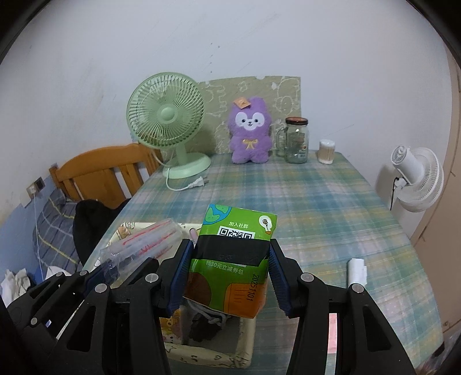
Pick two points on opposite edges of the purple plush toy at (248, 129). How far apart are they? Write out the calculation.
True size ≈ 12.5 cm
Edge pixels: (229, 130), (269, 129)
Size in the image = √((269 − 229)² + (130 − 129)²) = 40 px
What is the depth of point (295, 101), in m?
0.519
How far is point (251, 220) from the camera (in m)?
0.115
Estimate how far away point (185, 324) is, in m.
0.162
